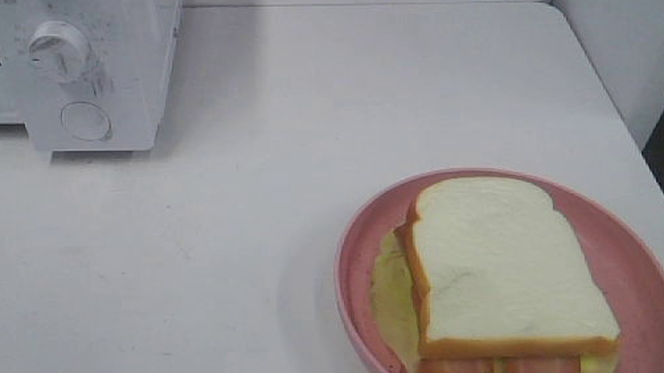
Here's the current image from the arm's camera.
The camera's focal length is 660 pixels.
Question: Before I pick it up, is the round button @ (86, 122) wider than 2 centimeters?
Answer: Yes

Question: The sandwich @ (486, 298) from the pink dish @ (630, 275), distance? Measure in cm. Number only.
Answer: 11.9

